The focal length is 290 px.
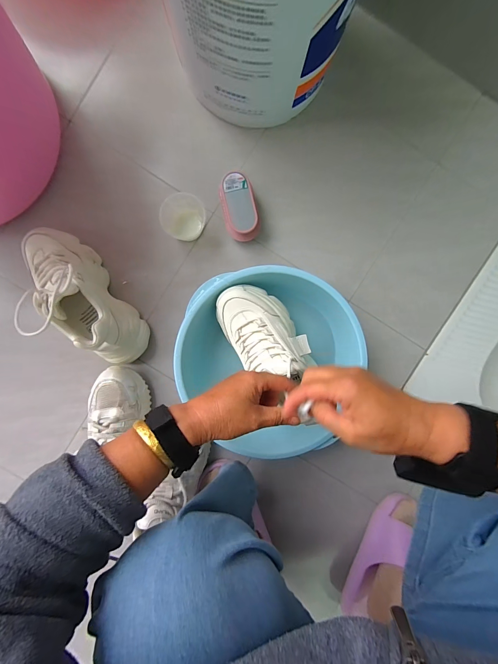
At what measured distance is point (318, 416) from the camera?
27.1cm

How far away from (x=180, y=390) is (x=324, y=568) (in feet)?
1.54

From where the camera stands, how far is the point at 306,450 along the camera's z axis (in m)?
0.45

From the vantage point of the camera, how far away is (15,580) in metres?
0.19

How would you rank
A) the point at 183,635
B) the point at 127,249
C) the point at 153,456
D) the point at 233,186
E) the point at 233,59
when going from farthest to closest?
the point at 127,249 > the point at 233,186 > the point at 233,59 > the point at 153,456 > the point at 183,635

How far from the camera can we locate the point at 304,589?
56.1cm

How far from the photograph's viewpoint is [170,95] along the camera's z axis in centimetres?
53.7

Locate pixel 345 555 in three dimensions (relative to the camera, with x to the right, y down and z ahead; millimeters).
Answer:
(191, 443, 575)

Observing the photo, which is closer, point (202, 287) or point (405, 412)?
point (405, 412)

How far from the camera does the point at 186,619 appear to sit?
0.20m

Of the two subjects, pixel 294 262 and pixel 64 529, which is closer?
pixel 64 529

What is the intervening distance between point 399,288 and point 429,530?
15.75 inches

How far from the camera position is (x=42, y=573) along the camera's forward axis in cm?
20.2

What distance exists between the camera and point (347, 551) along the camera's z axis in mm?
575

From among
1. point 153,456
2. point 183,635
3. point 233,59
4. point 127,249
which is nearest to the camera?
point 183,635

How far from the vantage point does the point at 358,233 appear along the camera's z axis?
21.63 inches

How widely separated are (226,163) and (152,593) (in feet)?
1.95

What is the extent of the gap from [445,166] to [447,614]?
26.20 inches

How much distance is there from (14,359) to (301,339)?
517 mm

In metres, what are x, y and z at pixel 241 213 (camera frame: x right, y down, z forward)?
(-0.012, -0.198, 0.483)

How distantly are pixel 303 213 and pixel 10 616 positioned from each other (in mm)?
600

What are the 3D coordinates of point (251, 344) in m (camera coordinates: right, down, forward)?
(0.003, 0.019, 0.429)
